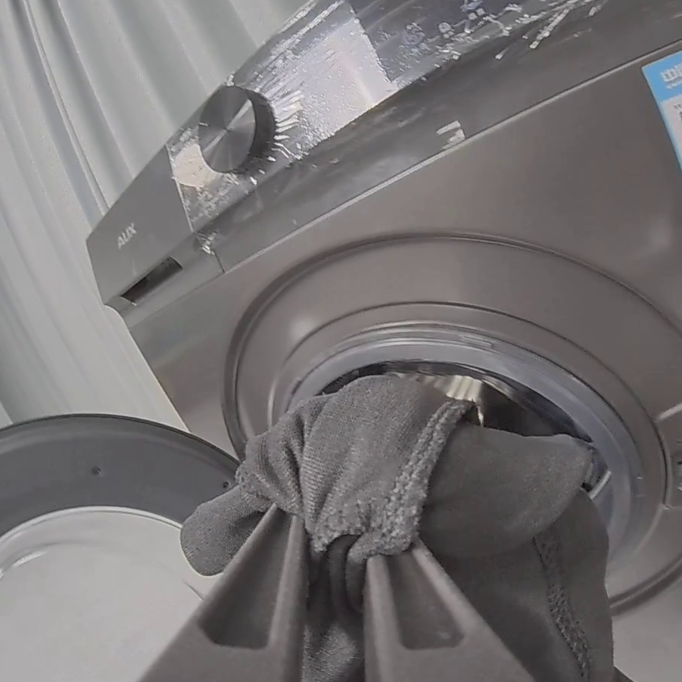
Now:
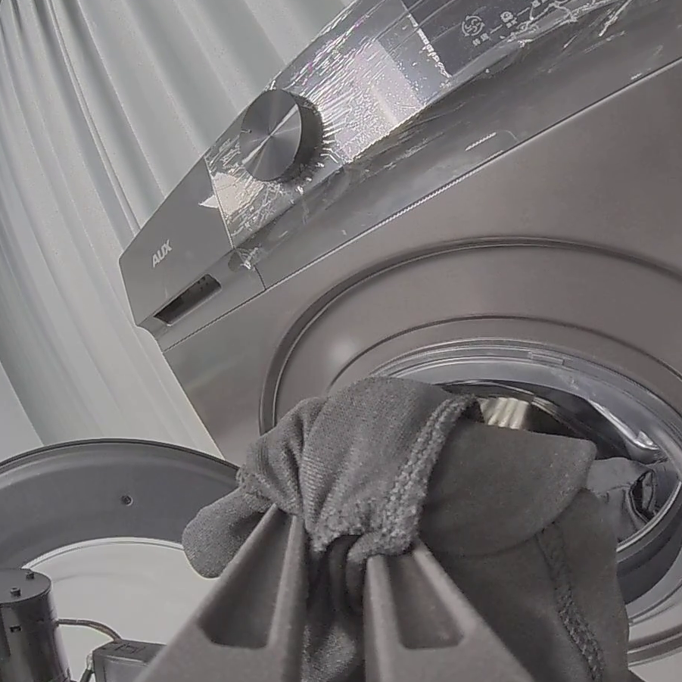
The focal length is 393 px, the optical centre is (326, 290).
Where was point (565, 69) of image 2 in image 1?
[498, 78]
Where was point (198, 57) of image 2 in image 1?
[168, 34]
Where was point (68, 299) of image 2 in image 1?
[36, 276]
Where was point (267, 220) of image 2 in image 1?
[224, 208]
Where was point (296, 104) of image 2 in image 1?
[250, 100]
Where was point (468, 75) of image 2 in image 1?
[407, 81]
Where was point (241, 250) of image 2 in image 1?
[200, 235]
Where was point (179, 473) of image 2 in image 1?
[147, 445]
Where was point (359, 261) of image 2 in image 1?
[308, 248]
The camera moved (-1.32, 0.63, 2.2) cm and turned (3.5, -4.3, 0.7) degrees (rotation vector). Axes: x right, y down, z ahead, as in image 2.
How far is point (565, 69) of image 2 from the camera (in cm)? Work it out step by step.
Same point in image 1: (498, 78)
Lens distortion: too large to triangulate
Estimated depth ≈ 15.4 cm
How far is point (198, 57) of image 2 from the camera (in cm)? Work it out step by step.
Same point in image 1: (168, 34)
Lens distortion: too large to triangulate
Estimated depth ≈ 92.5 cm
